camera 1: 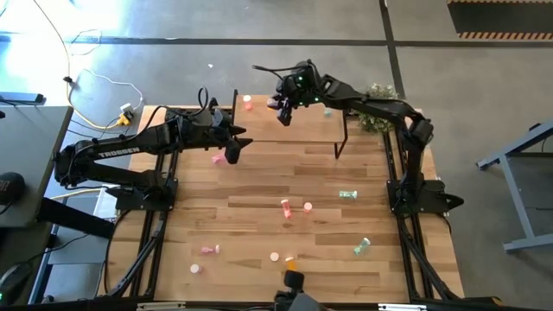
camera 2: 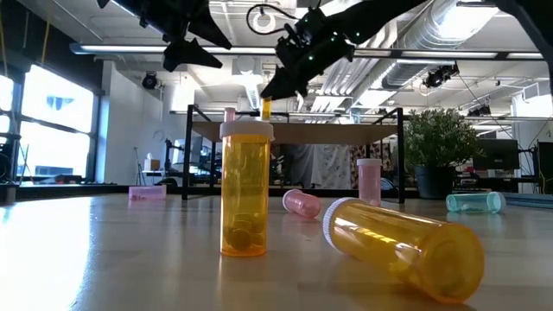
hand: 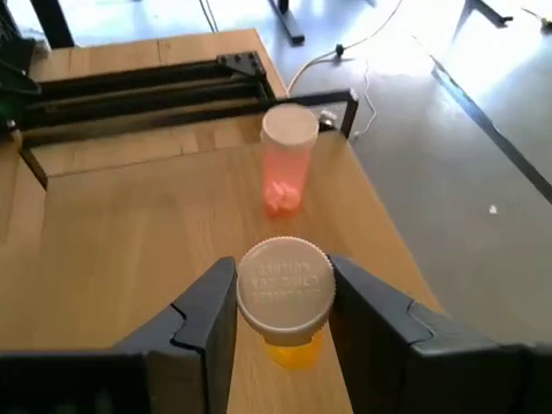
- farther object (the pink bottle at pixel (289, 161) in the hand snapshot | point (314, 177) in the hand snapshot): point (314, 177) in the hand snapshot
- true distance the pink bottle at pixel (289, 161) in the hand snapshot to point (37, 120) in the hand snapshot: 41.6 centimeters
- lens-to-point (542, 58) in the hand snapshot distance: 221.9 centimeters
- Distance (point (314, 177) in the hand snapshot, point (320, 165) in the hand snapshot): 1.1 centimeters
